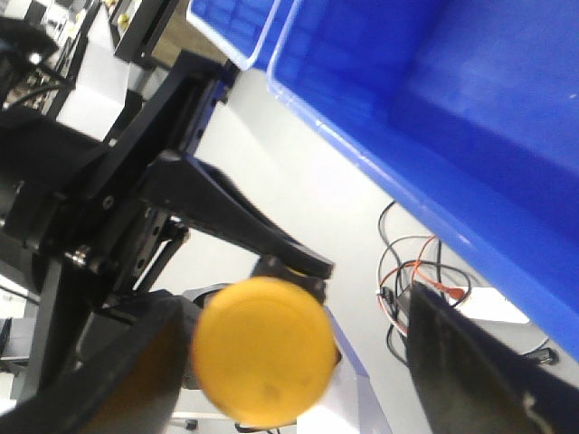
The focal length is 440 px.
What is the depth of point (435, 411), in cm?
9.9
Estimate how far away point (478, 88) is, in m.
0.441
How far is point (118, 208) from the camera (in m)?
0.175
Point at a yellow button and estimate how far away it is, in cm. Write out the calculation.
Position in the image: (264, 348)
Endpoints: (214, 296), (312, 404)
Span in pixels = sqrt((312 - 214)**2 + (404 - 296)**2) = 146 px
Actual span ~ 3.7 cm
Depth = focal length * actual span / span in pixels = 440 * 3.7 / 146 = 11.2 cm
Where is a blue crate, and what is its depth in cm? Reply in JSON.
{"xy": [449, 99], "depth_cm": 46.8}
